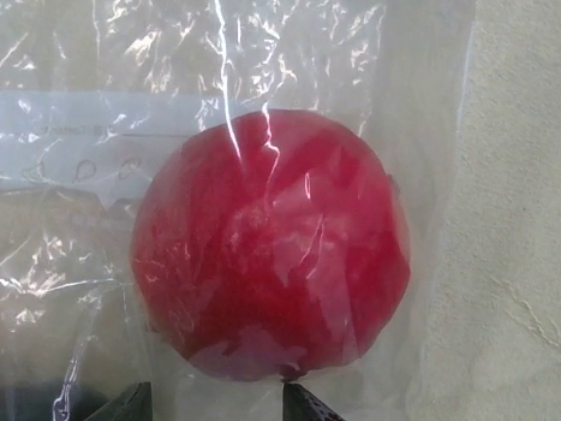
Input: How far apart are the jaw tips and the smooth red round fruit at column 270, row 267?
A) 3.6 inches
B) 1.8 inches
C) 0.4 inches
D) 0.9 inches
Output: B
